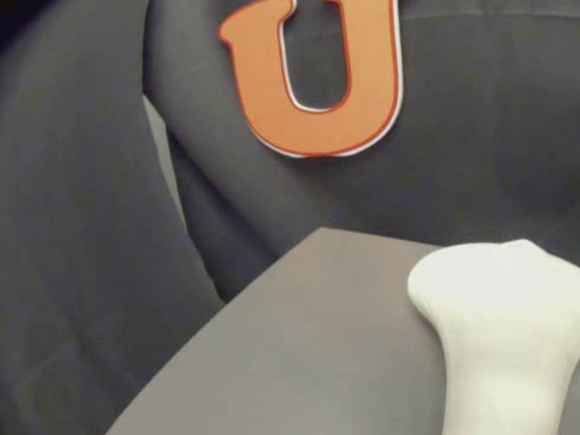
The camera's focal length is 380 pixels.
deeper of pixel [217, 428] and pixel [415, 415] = pixel [217, 428]
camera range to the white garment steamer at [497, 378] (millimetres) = 99
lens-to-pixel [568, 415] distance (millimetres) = 84
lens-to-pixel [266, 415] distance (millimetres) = 135
